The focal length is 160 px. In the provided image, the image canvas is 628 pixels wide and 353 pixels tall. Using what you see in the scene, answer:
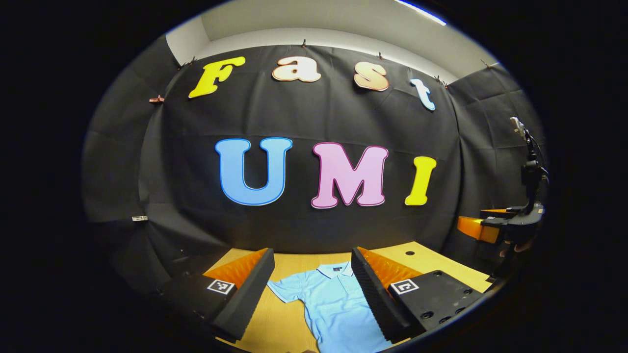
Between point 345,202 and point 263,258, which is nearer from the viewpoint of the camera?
point 263,258

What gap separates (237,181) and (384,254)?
81.9 centimetres

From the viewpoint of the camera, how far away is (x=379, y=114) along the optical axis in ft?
2.129

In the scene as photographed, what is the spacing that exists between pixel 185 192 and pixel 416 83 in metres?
1.526

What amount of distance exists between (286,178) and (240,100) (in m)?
0.484

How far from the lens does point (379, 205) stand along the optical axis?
0.683 m

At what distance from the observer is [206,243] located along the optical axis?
623mm

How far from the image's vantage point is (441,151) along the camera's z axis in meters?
0.674

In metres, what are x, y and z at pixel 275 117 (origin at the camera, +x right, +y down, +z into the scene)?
(-0.158, -0.303, 0.618)

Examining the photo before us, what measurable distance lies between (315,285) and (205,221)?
598 mm

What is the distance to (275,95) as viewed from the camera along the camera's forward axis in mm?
613

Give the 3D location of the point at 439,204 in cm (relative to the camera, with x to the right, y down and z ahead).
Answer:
(74.9, 16.6, 69.3)

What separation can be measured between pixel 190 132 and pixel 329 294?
0.995m

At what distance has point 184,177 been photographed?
0.588 metres

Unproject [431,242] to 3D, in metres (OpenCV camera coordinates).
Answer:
(0.759, 0.458, 0.713)

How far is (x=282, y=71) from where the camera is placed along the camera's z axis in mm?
611

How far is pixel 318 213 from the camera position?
667 millimetres

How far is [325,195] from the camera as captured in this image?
0.650m

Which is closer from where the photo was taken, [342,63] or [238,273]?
[238,273]

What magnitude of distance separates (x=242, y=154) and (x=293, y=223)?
40.8 centimetres

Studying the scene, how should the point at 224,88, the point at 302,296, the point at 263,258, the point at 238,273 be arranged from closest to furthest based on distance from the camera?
the point at 238,273
the point at 263,258
the point at 302,296
the point at 224,88

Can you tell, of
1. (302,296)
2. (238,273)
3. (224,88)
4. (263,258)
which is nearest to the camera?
(238,273)

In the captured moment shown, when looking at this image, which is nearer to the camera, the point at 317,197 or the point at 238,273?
the point at 238,273
